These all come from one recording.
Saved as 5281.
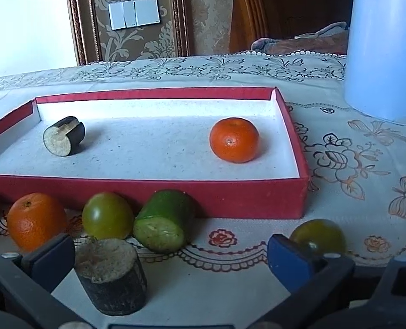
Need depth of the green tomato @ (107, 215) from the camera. 192 mm
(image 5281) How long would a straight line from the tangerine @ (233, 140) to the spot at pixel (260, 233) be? 90 mm
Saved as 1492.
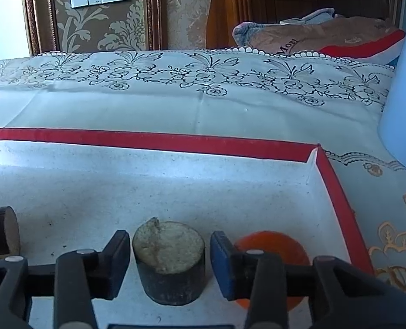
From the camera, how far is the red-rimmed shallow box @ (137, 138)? 229 mm
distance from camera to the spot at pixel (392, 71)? 498 mm
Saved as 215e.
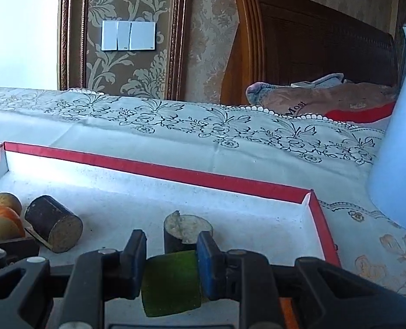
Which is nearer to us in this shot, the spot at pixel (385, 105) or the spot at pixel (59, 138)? the spot at pixel (59, 138)
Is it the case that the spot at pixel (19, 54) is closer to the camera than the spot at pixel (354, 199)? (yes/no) no
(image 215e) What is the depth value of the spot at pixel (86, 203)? 275 mm
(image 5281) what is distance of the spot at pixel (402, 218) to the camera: 203 mm
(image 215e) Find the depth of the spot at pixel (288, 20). 1220 mm
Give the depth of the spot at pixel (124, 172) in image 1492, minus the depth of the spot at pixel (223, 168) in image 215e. -142 mm
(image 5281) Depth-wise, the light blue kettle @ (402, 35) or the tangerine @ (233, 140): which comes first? the tangerine
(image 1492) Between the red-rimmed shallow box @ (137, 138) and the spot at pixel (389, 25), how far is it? 1993 mm
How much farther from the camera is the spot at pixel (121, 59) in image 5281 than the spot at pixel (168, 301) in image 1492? 849 mm
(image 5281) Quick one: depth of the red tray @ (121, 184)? 208 mm
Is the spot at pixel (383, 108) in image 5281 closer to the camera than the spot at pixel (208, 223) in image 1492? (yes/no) no
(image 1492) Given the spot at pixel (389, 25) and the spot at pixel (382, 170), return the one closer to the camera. the spot at pixel (382, 170)
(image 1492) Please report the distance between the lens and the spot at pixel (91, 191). 221 mm
